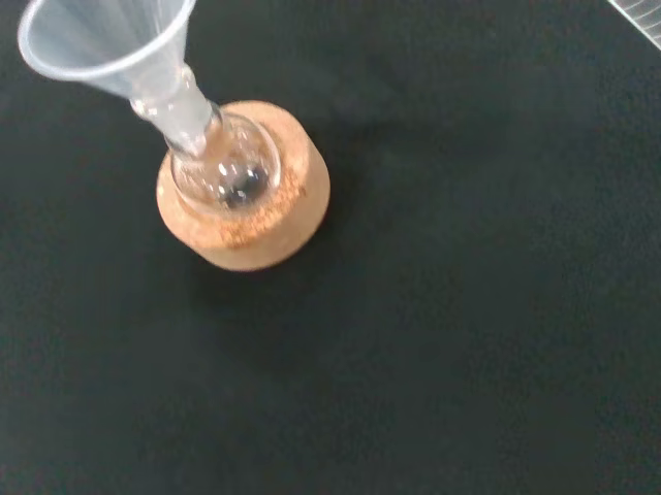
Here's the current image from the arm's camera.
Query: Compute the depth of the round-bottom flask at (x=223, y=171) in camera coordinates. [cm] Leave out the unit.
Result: 26.9
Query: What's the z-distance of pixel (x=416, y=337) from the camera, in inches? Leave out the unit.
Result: 10.5
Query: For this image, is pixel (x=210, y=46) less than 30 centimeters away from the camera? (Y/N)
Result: N
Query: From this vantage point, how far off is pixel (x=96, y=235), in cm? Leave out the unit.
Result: 34.0
